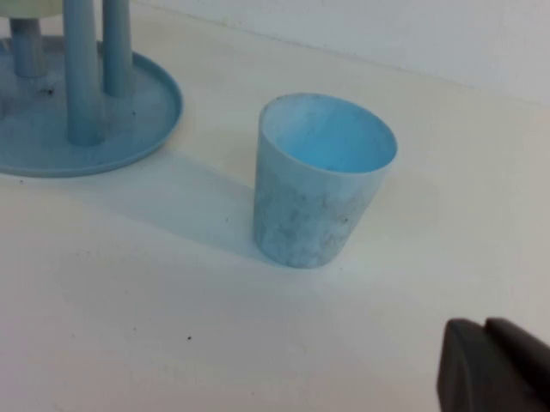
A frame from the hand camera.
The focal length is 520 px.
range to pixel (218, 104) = 46 cm
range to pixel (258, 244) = 34 cm
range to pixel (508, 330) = 11 cm
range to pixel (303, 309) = 31 cm
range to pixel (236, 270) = 32 cm
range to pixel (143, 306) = 29 cm
